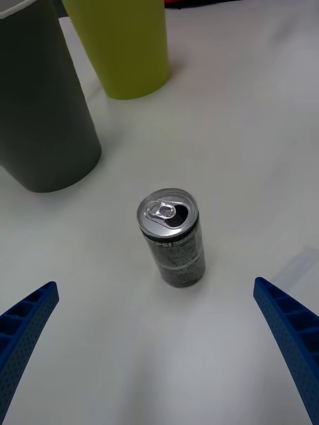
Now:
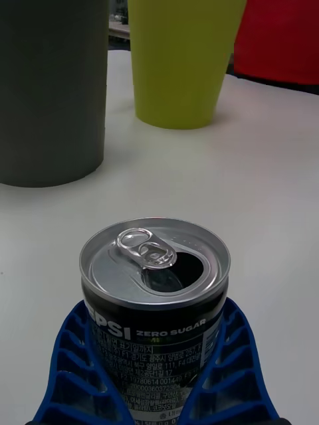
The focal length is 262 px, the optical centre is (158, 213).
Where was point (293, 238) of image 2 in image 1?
[250, 156]
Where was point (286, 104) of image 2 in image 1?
[231, 24]
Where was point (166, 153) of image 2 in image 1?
[144, 123]
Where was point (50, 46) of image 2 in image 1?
[43, 94]
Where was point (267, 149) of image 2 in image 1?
[221, 86]
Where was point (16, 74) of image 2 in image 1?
[30, 122]
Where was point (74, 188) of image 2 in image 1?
[93, 178]
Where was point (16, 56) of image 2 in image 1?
[26, 111]
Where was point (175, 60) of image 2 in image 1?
[121, 42]
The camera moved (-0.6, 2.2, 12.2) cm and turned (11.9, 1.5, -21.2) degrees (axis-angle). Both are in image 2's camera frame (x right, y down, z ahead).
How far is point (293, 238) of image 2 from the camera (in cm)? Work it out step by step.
Match in image 1: (250, 156)
Lens distortion: small
With the camera's turn undone = (250, 156) rotated by (-11.9, -1.5, 21.2) degrees = (246, 245)
Shift in x = 246 - 293 = -47 px
Pixels from centre = 246 - 158 = 88 px
Depth = (focal length × move right - pixels from centre × move ahead) / shift = (262 × (-0.6) - 88 × 12.2) / (-47) = (-157.2 - 1073.6) / (-47) = -1230.8 / (-47) = 26.2 cm
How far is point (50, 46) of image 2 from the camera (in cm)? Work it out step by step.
Match in image 1: (43, 94)
Lens distortion: small
With the camera's turn undone = (43, 94) rotated by (-11.9, -1.5, 21.2) degrees = (82, 122)
Shift in y = 122 - 46 = 76 px
Pixels from centre = 122 - 213 = -91 px
Depth = (focal length × move down - pixels from centre × move ahead) / shift = (262 × 2.2 - (-91) × 12.2) / 76 = (576.4 - (-1110.2)) / 76 = 1686.6 / 76 = 22.2 cm
